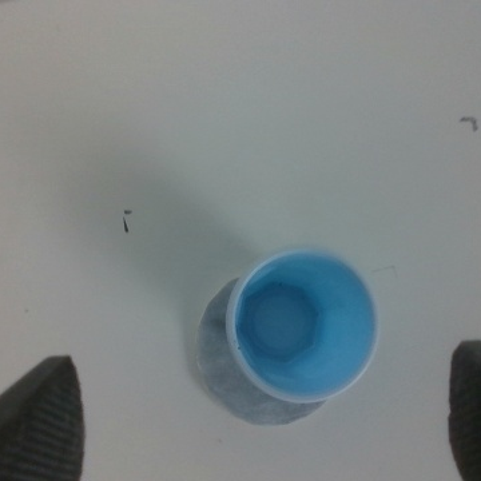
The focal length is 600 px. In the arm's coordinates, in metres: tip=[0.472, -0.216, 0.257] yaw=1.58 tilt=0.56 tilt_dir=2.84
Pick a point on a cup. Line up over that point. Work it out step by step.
Cup: at (302, 329)
Where the gripper would land: (188, 363)
Offset right in the image ≈ 0.065 m
Offset up in the image ≈ 0.017 m
Image right, in the arm's axes = (cos(yaw), sin(yaw)) = (cos(1.58), sin(1.58)) = (-0.009, 1.000)
Image up, in the arm's axes = (-sin(yaw), cos(yaw)) = (-1.000, -0.009)
Move = offset right × image right + offset up × image up = 0.065 × (-0.009, 1.000) + 0.017 × (-1.000, -0.009) = (-0.018, 0.065) m
Target = tip + move = (0.472, -0.216) + (-0.018, 0.065) = (0.454, -0.151) m
Length of the move = √((-0.018)² + 0.065²) = 0.067 m
Lined up before moving (within 0.02 m)? 0.067 ≥ 0.02, so no
